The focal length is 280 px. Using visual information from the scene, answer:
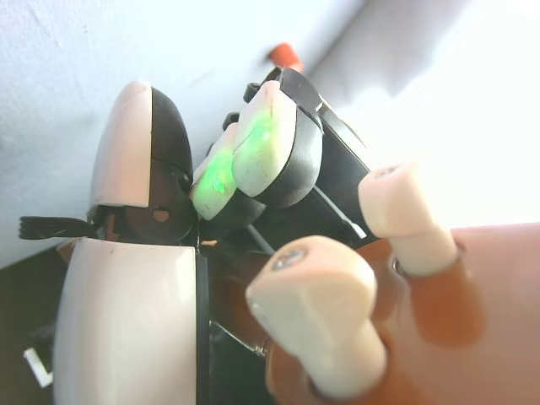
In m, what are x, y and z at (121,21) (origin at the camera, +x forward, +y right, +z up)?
(0.206, -0.126, 0.146)

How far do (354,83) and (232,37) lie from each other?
0.687ft

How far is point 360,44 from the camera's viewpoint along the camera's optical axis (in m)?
0.391

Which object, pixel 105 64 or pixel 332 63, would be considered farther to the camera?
pixel 332 63

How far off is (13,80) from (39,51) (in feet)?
0.104

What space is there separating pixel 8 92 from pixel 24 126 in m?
0.045

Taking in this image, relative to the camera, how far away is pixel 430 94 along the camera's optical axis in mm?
358

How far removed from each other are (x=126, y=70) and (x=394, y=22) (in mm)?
315

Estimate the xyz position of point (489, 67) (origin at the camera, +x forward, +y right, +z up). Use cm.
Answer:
(30.4, 22.3, 16.4)

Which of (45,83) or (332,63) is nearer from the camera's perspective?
(45,83)

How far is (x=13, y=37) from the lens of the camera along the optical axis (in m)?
0.172

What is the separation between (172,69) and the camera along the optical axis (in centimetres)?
28.3

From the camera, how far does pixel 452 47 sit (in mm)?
314

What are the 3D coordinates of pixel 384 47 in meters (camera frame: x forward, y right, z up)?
(0.368, 0.127, 0.223)

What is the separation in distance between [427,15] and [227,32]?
229 millimetres

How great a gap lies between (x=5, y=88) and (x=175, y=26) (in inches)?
5.44

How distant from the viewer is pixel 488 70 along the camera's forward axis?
1.005ft

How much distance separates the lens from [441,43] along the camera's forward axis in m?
0.319

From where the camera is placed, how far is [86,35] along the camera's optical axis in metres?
0.200

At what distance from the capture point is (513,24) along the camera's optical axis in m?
0.272

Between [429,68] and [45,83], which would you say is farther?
[429,68]
